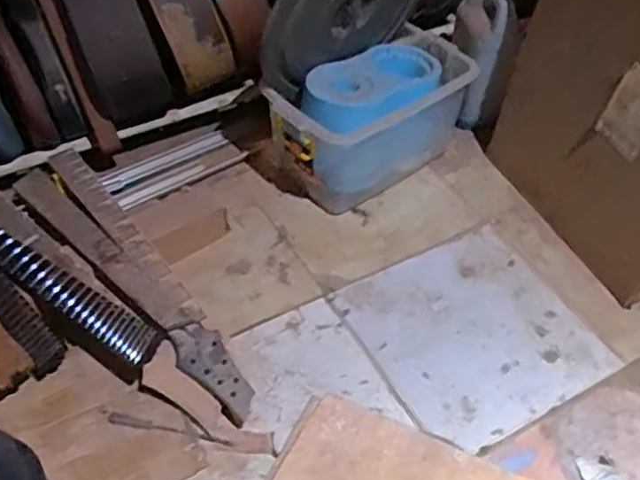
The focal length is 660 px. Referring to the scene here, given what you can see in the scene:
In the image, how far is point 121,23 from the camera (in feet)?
4.097

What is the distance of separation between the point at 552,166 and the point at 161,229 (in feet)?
2.589

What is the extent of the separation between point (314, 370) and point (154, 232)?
16.44 inches

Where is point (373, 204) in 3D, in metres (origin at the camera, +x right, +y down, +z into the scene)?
(0.113, -0.076, 1.423)

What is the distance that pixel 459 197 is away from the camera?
1442 mm

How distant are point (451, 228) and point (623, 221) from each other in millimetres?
323

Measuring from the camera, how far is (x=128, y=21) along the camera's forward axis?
125.2cm

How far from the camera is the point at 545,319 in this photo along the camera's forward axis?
1.238 metres

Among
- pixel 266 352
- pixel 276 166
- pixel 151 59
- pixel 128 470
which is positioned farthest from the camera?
pixel 276 166

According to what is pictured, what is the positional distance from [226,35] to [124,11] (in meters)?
0.222

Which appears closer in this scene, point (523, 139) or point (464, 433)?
point (464, 433)

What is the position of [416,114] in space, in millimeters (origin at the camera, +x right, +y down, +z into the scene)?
(192, -249, 1330)

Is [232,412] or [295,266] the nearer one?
[232,412]

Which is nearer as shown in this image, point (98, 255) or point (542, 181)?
point (98, 255)

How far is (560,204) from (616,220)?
0.136 metres

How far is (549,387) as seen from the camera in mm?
1151

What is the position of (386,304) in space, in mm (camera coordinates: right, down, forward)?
(125, 121, 1254)

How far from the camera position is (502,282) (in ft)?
4.234

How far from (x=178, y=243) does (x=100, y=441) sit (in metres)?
0.408

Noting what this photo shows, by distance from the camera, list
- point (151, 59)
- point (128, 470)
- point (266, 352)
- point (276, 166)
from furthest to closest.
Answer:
point (276, 166) → point (151, 59) → point (266, 352) → point (128, 470)

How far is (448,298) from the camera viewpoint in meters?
1.266

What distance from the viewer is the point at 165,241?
129.3cm

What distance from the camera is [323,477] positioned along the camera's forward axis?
63.7cm
